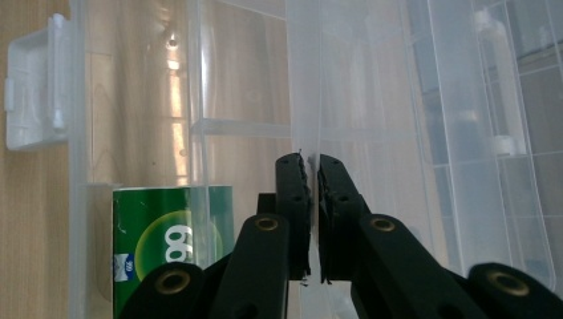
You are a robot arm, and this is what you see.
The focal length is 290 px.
The distance between the lens and pixel (128, 72) is 25.9 cm.
Between pixel (341, 189) and pixel (183, 217), the distance is 12.9 cm.
The distance from the camera to pixel (371, 237) is 6.7 cm.
A straight line from pixel (179, 266) to pixel (128, 72) would be 25.1 cm long.
